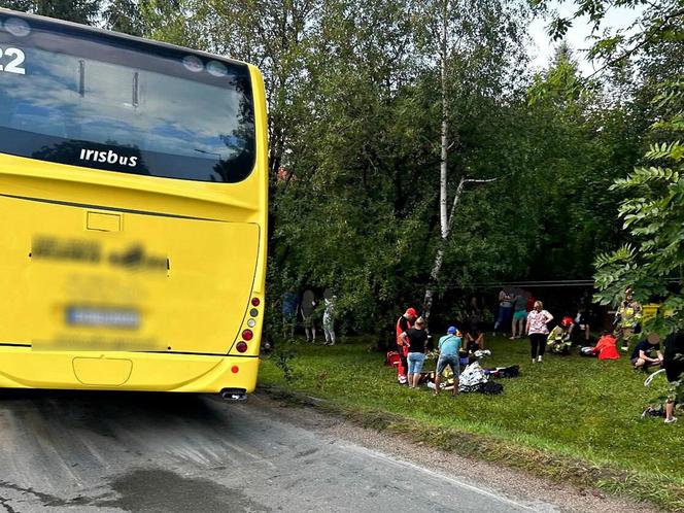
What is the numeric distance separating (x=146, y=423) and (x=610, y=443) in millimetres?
5865

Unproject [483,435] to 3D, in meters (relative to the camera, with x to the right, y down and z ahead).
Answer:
(1.51, 1.90, 6.71)

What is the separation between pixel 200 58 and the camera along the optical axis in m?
7.16

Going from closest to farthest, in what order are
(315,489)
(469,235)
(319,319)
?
(315,489), (469,235), (319,319)

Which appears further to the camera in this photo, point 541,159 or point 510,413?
point 541,159

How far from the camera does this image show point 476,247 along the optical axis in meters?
16.2

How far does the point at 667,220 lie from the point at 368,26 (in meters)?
13.7

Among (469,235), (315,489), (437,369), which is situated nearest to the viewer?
(315,489)

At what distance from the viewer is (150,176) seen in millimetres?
6570

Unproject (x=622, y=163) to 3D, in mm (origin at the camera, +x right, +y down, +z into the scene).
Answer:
(9702, -3222, 21828)

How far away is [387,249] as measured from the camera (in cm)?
1574

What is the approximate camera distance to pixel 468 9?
17.2 meters

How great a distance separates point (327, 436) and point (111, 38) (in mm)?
4983

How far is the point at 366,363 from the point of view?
16422mm

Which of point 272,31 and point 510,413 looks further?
point 272,31

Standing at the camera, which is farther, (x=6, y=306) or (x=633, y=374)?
(x=633, y=374)

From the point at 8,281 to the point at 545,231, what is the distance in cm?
2051

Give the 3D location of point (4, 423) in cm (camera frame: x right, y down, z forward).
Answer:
(-392, 195, 734)

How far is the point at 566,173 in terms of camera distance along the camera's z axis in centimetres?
2105

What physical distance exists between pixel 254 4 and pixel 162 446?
1405cm

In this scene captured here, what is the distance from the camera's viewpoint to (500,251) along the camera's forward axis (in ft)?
57.0

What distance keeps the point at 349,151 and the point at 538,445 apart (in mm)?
11141

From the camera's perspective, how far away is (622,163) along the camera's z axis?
2183 cm
